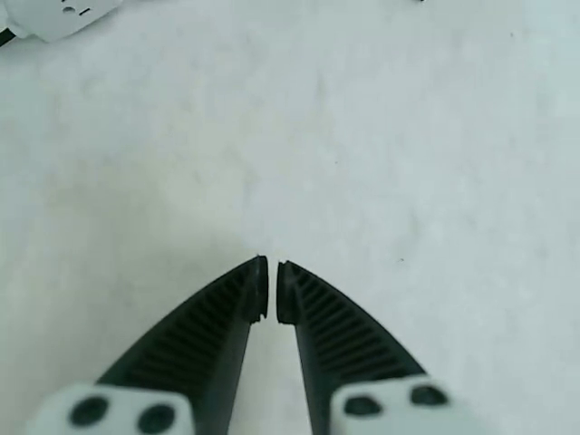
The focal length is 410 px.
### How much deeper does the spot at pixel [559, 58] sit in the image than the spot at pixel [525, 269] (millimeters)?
33

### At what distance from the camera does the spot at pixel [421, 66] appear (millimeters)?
195

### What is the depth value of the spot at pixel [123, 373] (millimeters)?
84

